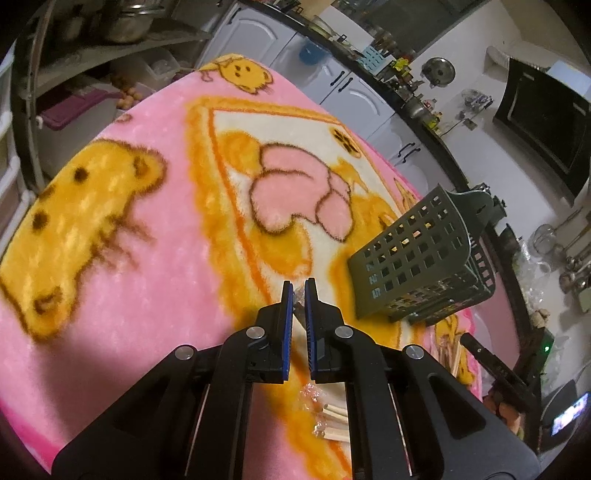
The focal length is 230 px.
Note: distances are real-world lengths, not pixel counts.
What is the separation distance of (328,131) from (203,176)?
0.329 m

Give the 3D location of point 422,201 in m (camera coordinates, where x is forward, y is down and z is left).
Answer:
(0.178, -0.030, -0.112)

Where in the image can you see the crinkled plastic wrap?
(300,297)

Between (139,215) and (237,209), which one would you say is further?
(237,209)

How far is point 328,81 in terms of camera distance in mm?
1154

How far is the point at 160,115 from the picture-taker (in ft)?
0.566

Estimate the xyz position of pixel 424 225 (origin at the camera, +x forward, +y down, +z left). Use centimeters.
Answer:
(16.7, -0.8, -10.8)

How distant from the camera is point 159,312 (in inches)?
4.08

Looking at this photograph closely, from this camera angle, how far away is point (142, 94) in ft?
2.298

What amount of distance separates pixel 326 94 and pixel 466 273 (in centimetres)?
141.2

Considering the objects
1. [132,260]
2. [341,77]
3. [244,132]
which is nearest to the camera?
[132,260]

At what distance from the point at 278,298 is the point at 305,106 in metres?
0.414

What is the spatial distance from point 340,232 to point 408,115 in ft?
4.505

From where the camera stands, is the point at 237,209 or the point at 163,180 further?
the point at 237,209

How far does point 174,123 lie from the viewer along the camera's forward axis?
17.9 centimetres

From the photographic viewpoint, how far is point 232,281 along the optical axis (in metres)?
0.143

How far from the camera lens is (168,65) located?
0.718m

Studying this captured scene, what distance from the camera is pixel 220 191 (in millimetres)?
175
